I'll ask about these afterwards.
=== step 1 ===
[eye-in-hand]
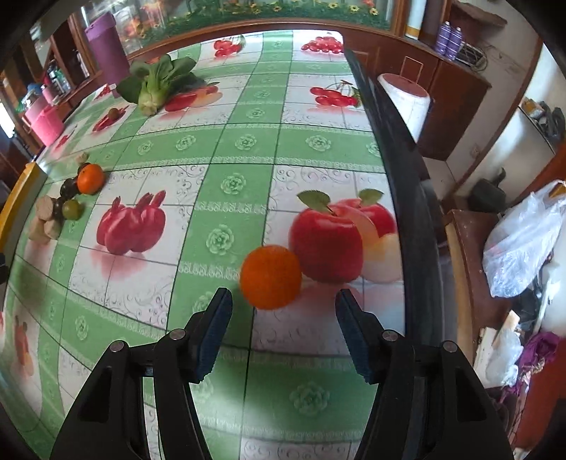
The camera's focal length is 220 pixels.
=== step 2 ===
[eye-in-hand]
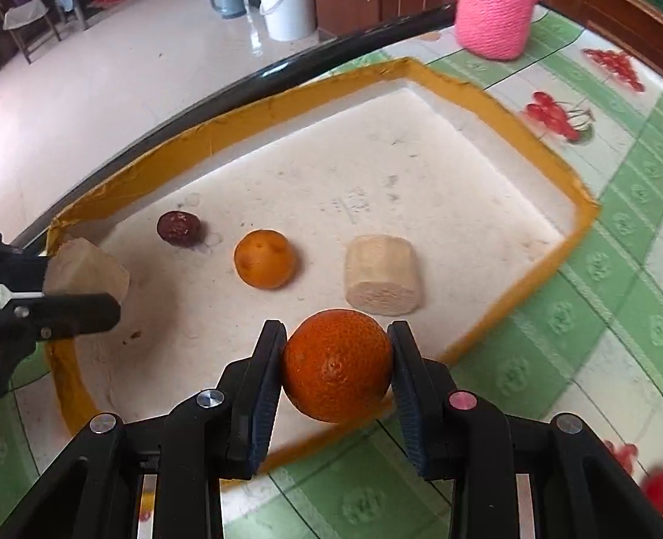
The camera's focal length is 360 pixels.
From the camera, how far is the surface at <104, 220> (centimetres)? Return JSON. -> {"estimate_cm": 21.3}
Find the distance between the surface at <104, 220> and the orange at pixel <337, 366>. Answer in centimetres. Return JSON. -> {"estimate_cm": 20.3}
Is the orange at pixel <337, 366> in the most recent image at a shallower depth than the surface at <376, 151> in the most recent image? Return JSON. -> {"estimate": true}
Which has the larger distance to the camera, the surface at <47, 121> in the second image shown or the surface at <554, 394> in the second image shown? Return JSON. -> {"estimate": "surface at <47, 121> in the second image shown"}
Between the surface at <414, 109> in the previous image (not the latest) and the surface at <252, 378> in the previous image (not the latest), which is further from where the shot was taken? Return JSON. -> {"estimate": "surface at <414, 109> in the previous image (not the latest)"}
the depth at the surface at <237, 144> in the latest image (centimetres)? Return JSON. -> {"estimate_cm": 23.2}
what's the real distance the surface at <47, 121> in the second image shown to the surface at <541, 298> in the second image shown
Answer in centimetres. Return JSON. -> {"estimate_cm": 242.2}
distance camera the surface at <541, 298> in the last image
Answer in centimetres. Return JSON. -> {"estimate_cm": 18.7}
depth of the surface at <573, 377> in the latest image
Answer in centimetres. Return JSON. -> {"estimate_cm": 16.5}
